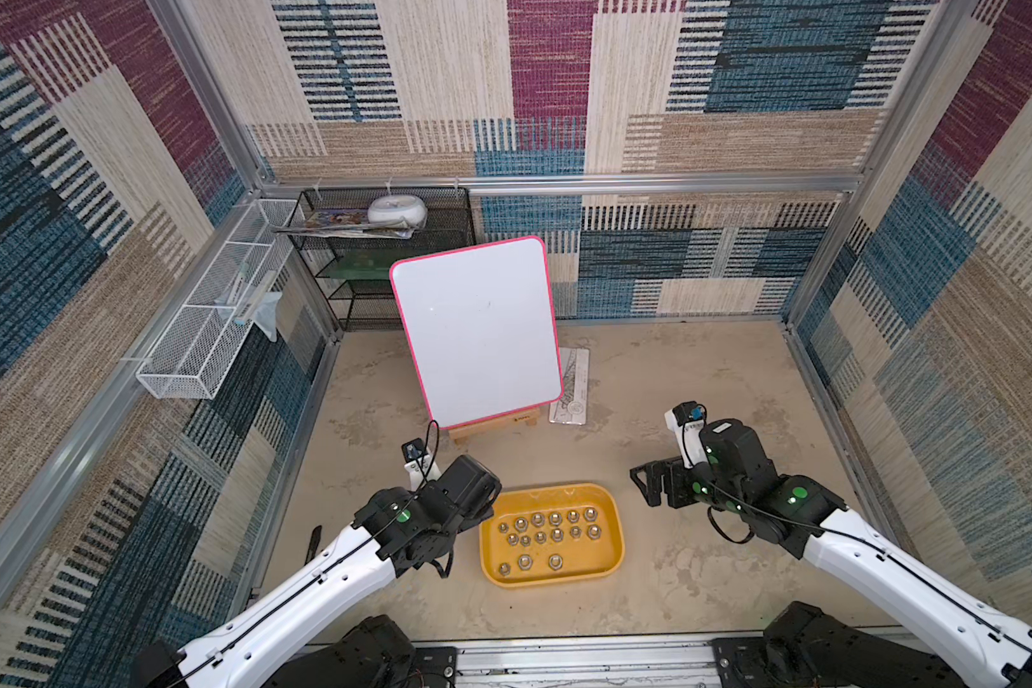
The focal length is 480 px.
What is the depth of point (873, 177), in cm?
93.8
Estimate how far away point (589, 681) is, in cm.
74.4
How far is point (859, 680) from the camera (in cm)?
57.2
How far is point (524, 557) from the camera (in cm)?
85.3
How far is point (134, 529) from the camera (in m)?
0.667
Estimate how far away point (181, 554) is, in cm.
75.2
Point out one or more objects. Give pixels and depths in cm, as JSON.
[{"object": "yellow plastic storage box", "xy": [556, 533], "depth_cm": 87.8}, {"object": "white ruler package", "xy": [570, 408], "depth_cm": 105.5}, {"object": "white round device", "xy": [405, 210], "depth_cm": 90.1}, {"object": "wooden whiteboard easel", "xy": [537, 417], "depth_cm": 101.6}, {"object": "magazine on shelf", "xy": [324, 224], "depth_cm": 92.5}, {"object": "black wire shelf rack", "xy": [350, 239], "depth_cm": 81.4}]
